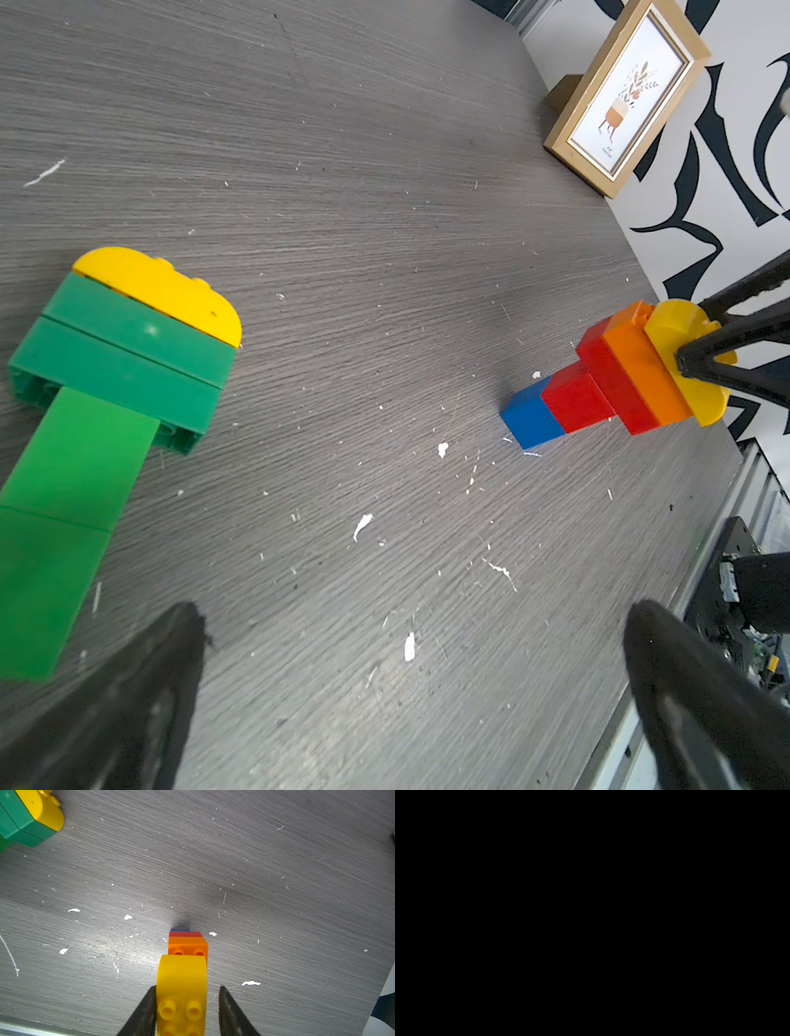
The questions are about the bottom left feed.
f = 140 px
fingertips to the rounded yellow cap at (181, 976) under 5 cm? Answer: yes
